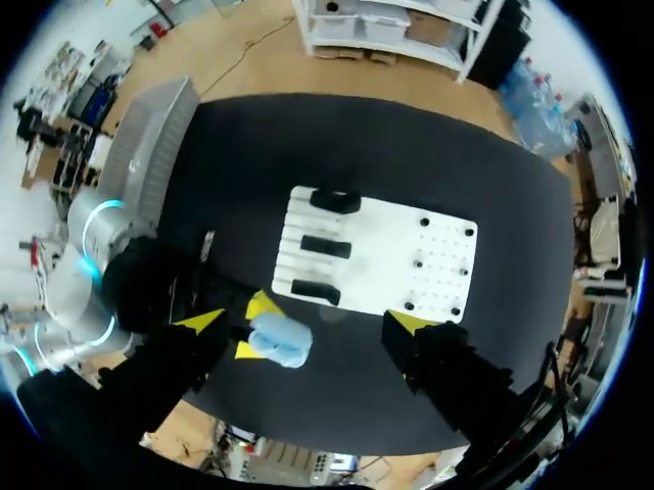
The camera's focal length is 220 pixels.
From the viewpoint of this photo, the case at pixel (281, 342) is 15 cm away.
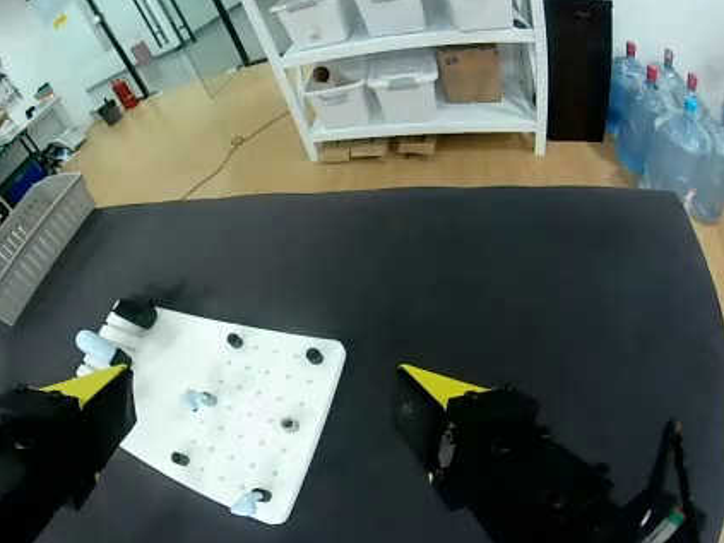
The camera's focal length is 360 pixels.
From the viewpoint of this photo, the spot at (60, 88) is 288 cm away.
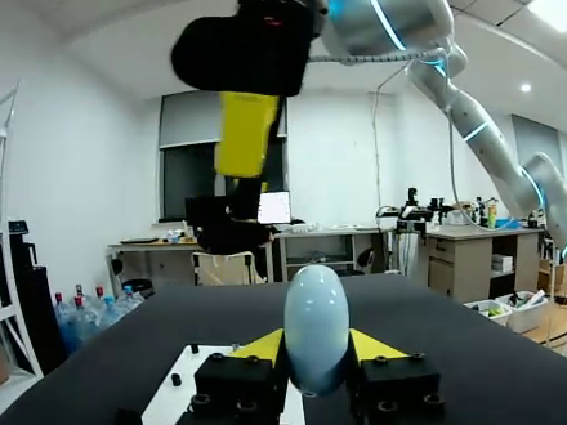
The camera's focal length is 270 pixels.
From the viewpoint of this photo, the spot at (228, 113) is 12 cm away.
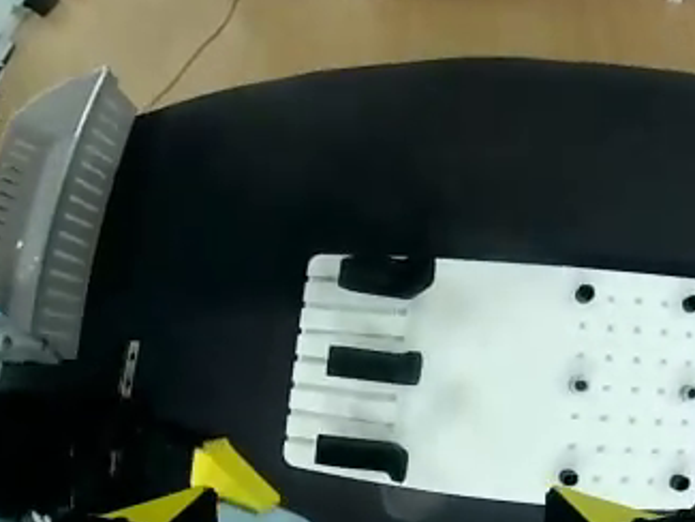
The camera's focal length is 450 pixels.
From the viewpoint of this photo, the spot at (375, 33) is 143 cm away.
